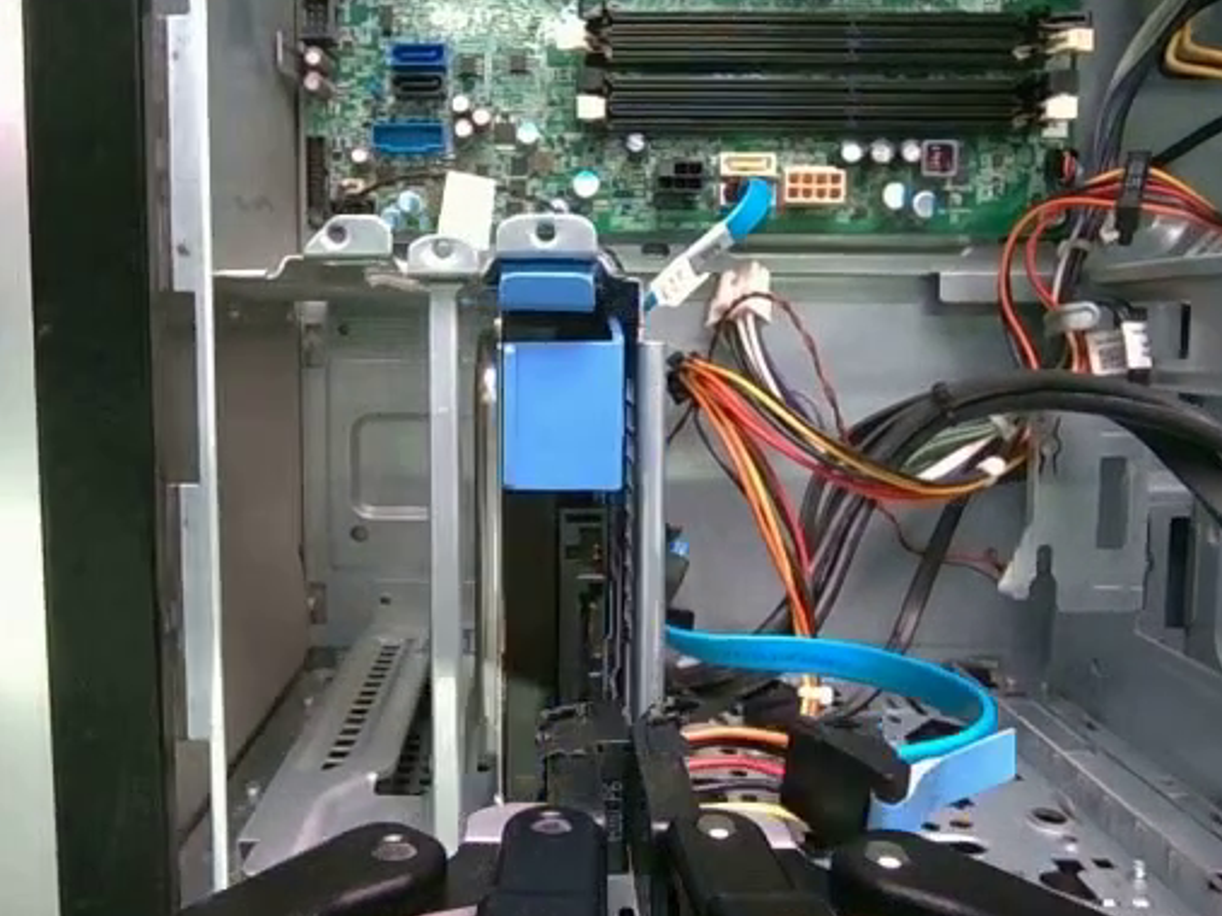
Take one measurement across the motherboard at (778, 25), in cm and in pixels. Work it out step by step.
Actual size ~ 24.2 cm
Opposite edges: (300, 25), (1081, 25)
Size in pixels = 1081 - 300 = 781 px
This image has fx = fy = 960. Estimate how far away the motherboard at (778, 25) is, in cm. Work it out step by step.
Depth = focal length * actual size / size in pixels = 960 * 24.2 / 781 = 29.7 cm
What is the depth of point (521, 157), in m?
0.309
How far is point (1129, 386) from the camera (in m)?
0.240
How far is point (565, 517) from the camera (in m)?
0.178
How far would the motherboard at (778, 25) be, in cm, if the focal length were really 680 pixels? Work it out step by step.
Depth = focal length * actual size / size in pixels = 680 * 24.2 / 781 = 21.1 cm
